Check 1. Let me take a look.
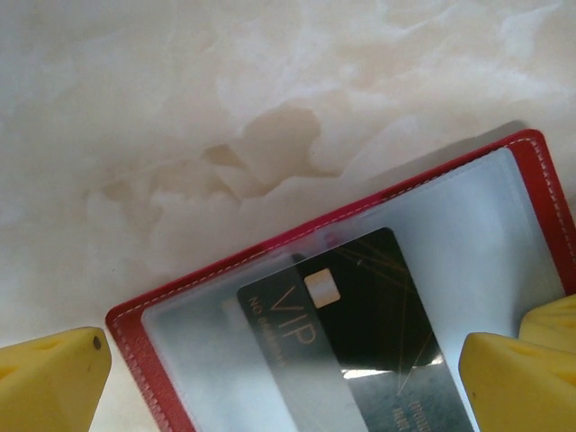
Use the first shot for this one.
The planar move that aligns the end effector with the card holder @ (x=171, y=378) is 4.0 cm to the left and 3.2 cm down.
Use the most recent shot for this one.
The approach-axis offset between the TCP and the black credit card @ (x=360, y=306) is 2.4 cm.
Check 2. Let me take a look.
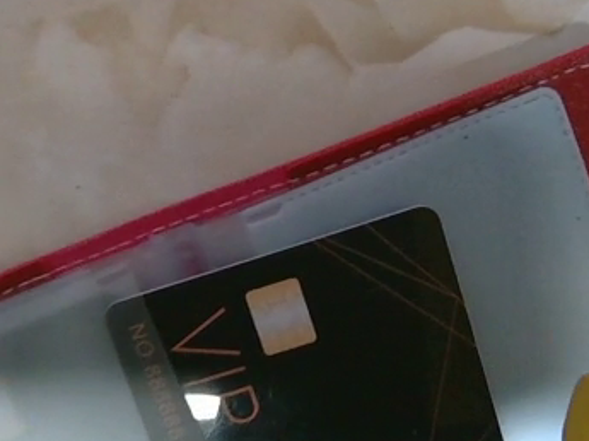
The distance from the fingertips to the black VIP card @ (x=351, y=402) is 2.5 cm.
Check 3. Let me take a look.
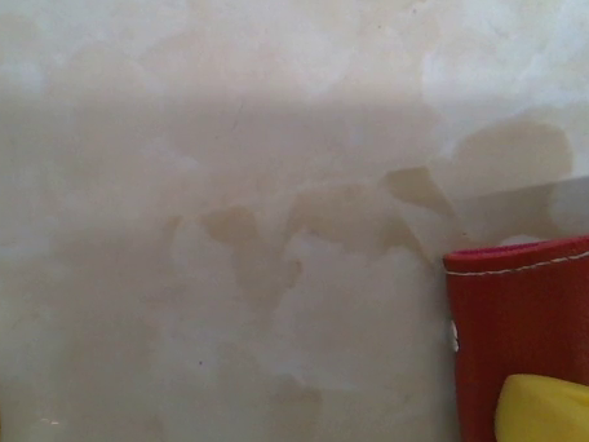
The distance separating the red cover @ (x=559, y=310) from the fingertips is 6.1 cm.
